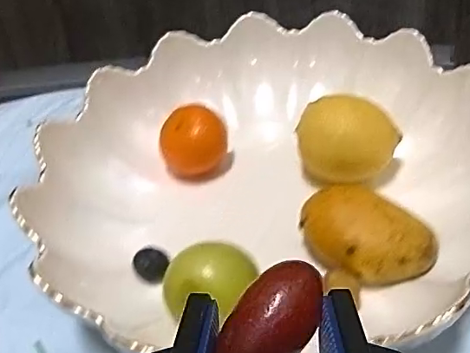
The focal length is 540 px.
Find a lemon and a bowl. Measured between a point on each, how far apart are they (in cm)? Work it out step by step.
Lemon: pixel (347, 139), depth ≈ 31.0 cm
Bowl: pixel (104, 195), depth ≈ 33.3 cm
Offset in the image plane ≈ 15.5 cm
Depth offset = 33.3 - 31.0 = 2.3 cm
Straight-line distance = √(offset in the image plane² + depth offset²) = √(15.5² + 2.3²) = 15.7 cm
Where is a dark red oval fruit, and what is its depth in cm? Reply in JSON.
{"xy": [270, 325], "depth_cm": 11.2}
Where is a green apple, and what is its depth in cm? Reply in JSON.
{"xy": [210, 275], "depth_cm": 24.3}
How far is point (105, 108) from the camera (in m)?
0.35
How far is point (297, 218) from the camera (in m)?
0.32
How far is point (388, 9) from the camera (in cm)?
54.4
